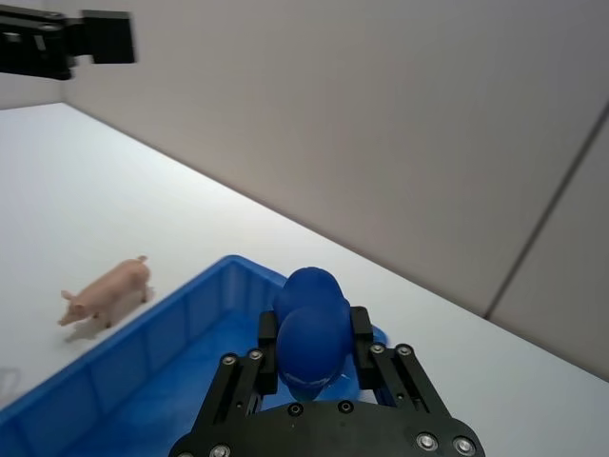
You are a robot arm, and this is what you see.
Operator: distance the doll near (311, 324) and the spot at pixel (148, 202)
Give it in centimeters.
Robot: 48.2 centimeters
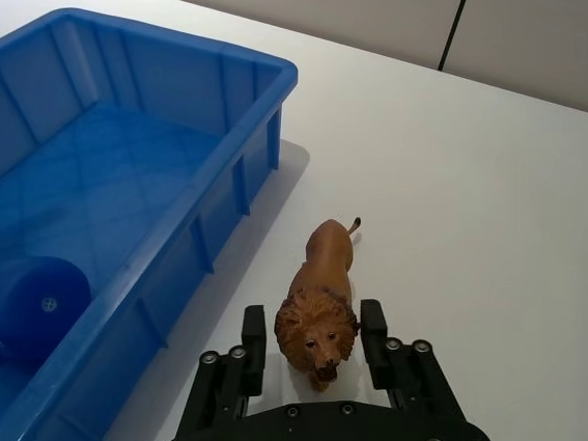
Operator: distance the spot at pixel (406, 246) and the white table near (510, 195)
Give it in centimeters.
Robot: 9.8 centimeters
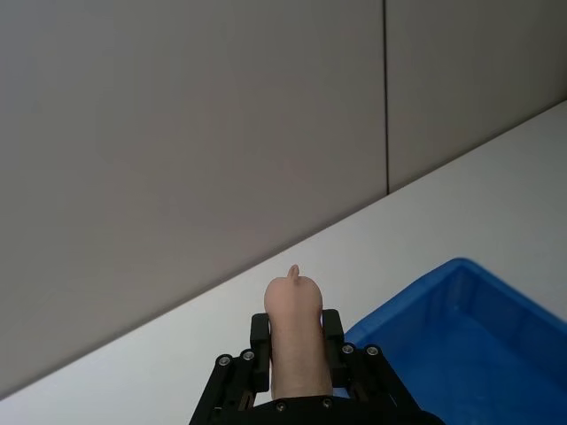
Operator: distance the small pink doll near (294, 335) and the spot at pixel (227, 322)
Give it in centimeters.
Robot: 25.0 centimeters
